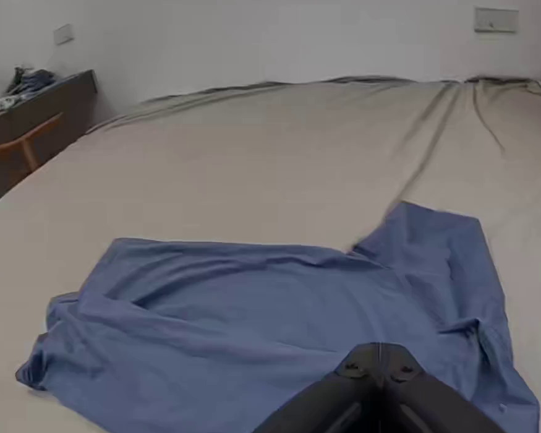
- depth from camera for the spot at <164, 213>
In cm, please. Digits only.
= 72.3
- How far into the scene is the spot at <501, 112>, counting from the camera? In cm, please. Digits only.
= 84.2
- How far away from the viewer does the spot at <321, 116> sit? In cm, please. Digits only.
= 102.0
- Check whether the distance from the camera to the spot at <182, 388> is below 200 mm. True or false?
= False.
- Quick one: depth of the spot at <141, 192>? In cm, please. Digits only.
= 83.3
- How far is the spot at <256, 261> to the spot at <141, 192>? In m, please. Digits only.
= 0.442
